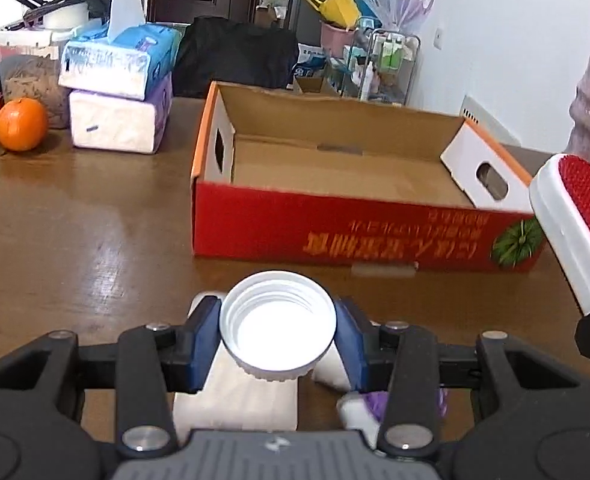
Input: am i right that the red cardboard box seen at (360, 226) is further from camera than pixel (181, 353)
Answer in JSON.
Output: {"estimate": true}
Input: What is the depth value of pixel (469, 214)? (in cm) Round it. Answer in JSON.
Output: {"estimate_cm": 34}
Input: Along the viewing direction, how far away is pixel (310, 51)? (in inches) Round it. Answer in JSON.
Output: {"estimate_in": 109}
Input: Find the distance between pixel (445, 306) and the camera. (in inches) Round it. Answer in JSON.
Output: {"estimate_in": 14}
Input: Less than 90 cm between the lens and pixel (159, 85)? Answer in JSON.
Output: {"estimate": true}
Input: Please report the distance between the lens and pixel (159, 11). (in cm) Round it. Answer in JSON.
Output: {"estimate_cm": 412}
